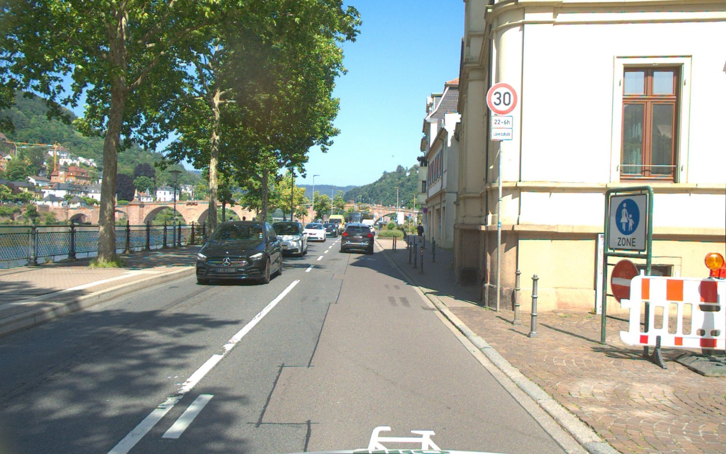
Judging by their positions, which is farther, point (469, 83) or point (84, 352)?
point (469, 83)

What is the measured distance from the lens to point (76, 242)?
20.6m

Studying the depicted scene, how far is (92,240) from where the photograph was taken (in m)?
22.1

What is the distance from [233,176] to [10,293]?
45547mm

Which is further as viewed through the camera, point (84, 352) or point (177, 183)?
point (177, 183)

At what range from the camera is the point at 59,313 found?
32.6ft

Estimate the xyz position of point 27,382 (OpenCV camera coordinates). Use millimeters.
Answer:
(-3396, 1504, 6069)

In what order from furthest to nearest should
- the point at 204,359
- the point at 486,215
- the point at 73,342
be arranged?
1. the point at 486,215
2. the point at 73,342
3. the point at 204,359

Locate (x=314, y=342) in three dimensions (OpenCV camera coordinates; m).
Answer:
(-0.72, 1.50, 8.07)

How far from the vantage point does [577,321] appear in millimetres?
10805

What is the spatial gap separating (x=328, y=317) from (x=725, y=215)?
300 inches

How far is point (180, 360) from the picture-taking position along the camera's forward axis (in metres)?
6.88

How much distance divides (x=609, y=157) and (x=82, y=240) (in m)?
17.4

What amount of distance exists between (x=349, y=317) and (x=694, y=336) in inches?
206

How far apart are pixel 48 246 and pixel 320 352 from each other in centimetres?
1433

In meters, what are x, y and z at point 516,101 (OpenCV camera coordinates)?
(2.79, -2.21, 11.56)

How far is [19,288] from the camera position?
12.6 m

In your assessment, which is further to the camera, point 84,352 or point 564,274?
point 564,274

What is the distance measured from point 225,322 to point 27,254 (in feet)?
36.2

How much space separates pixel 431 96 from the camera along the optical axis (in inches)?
2466

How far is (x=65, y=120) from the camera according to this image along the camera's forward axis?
19.2 m

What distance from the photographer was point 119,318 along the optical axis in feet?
33.3

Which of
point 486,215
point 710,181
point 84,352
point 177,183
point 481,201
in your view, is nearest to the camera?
point 84,352
